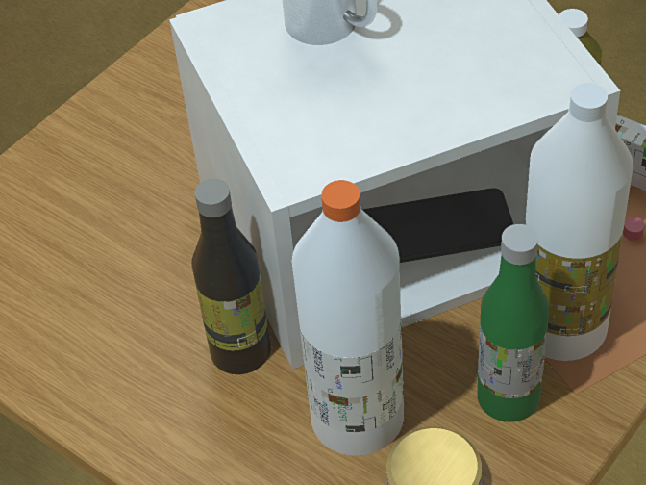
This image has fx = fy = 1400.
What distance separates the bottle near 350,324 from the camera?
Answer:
1.14 metres.
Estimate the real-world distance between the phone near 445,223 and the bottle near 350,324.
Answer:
0.33 metres.
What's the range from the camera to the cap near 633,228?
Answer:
1.43 metres.
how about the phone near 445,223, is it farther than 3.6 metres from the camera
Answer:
No.
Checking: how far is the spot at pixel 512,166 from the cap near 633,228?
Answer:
0.15 metres.
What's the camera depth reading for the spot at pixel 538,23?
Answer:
1.32 metres.
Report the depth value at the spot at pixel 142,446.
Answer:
1.32 metres.
